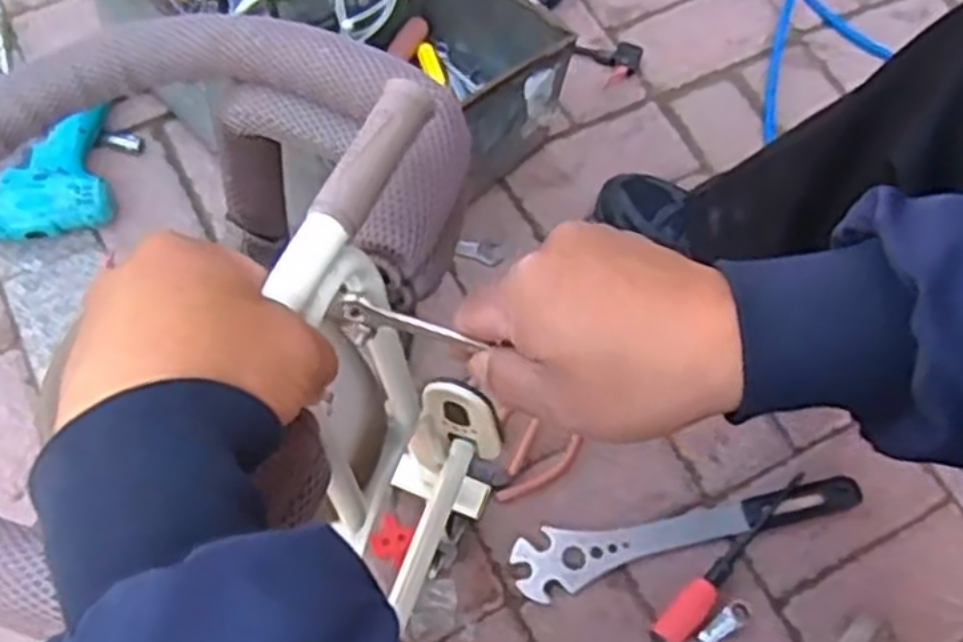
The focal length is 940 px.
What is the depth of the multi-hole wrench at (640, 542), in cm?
83.2
